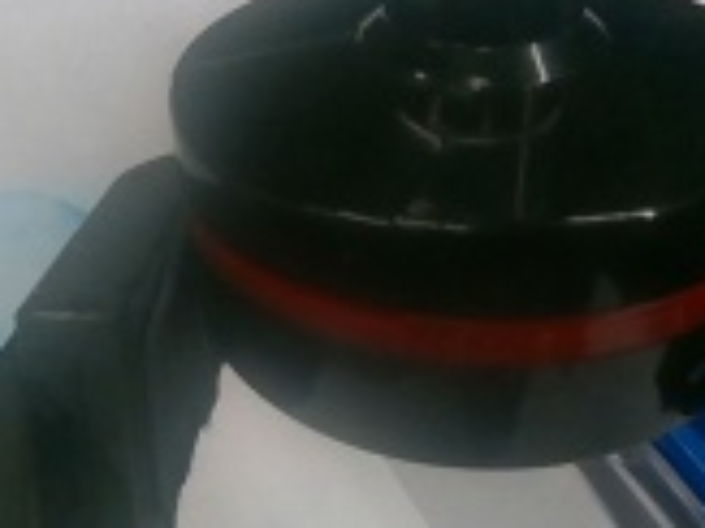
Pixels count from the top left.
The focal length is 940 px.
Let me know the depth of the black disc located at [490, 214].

Looks like 6.9 cm.

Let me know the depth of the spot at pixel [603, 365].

Looks like 7.3 cm.

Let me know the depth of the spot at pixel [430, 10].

Looks like 7.8 cm.

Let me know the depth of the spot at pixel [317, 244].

Looks like 7.3 cm.

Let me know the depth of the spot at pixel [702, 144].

Looks like 7.4 cm.

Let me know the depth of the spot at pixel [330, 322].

Looks like 7.5 cm.

